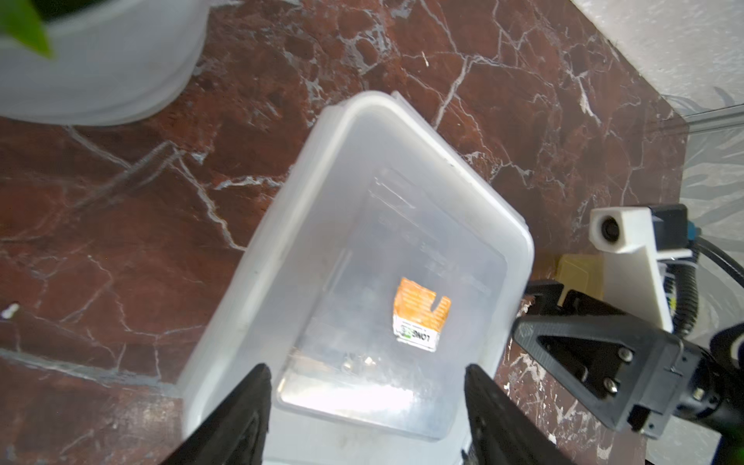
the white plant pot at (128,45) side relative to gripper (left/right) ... Left.
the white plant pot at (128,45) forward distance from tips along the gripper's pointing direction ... 1.8 centimeters.
